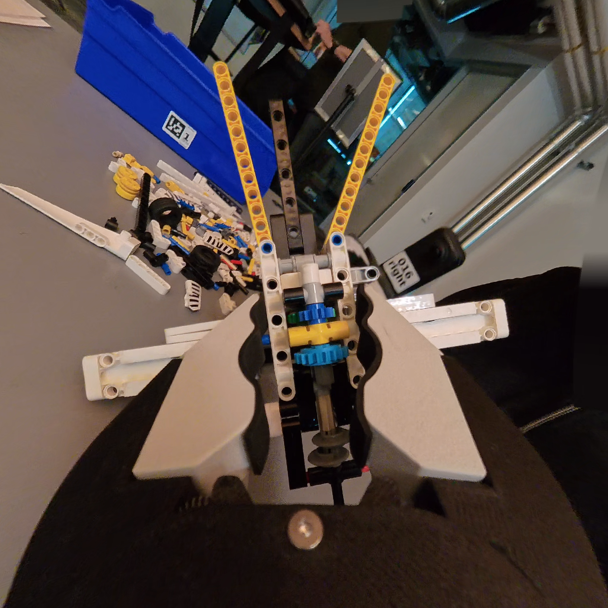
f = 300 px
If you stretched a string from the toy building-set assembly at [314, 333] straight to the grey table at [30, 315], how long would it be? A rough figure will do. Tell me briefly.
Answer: Close to 16 cm.
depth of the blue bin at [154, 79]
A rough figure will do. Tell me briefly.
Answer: 43 cm or so.
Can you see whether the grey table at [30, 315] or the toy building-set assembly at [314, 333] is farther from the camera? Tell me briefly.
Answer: Probably the grey table.
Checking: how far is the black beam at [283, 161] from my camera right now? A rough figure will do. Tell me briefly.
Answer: 16 cm from the camera.
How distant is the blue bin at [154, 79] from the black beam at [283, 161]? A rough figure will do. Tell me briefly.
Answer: Straight line: 40 cm.
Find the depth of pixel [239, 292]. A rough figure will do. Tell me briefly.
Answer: Somewhere near 34 cm.
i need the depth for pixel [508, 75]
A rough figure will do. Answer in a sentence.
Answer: That's 298 cm.
